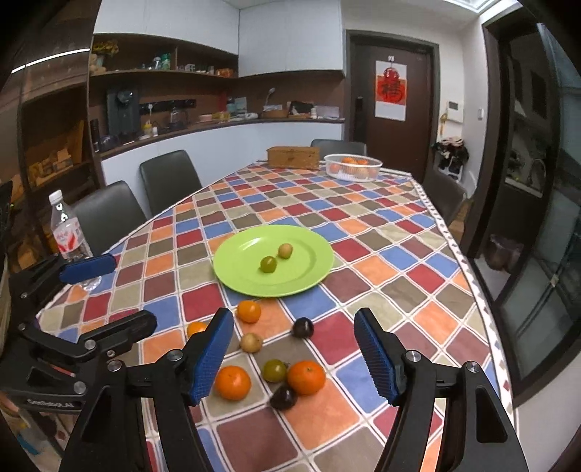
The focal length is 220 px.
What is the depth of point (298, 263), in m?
0.408
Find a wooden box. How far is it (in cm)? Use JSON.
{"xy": [281, 156], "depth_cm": 103.1}
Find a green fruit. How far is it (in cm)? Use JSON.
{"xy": [275, 369], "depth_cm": 22.1}
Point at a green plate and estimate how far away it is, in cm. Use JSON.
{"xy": [239, 256], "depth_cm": 42.5}
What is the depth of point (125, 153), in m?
0.830
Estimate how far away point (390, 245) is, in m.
0.468
